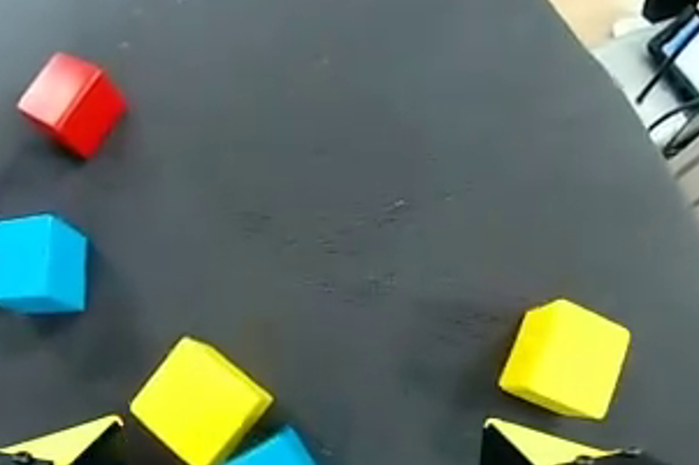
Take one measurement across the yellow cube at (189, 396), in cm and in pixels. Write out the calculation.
Physical size: about 3.4 cm
Endpoints: (157, 370), (243, 441)
Size in the image = sqrt((243 - 157)^2 + (441 - 370)^2) = 112 px
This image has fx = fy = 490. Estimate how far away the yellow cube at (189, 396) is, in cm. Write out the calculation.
Depth = focal length * physical size / size in the image = 490 * 3.4 / 112 = 14.9 cm
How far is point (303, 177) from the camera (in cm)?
18.9
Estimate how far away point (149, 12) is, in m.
0.222
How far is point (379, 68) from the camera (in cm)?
20.0
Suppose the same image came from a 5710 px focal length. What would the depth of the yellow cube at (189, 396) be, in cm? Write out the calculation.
Depth = focal length * physical size / size in the image = 5710 * 3.4 / 112 = 173.3 cm
